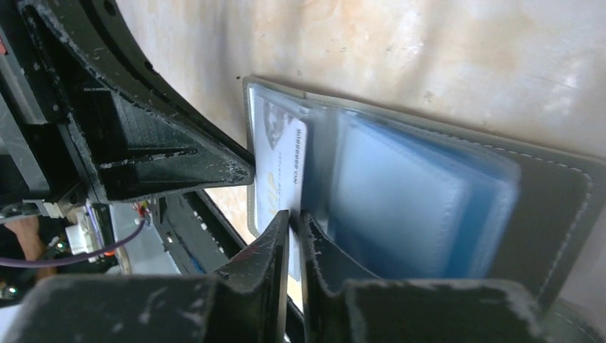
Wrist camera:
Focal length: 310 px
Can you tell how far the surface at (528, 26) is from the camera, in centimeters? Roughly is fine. ~8 cm
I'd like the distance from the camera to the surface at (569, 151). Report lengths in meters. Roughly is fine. ~0.08 m
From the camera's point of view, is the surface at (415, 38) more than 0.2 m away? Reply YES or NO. NO
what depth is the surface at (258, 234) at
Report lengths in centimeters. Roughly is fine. ~21 cm
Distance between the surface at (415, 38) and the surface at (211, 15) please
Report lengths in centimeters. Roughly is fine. ~15 cm
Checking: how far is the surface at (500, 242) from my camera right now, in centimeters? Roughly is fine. ~9 cm
